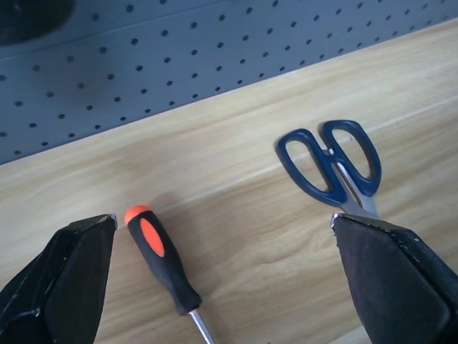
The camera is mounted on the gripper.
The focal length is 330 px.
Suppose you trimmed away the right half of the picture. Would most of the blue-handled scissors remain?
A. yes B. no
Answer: B. no
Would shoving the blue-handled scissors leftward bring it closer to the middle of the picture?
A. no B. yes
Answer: B. yes
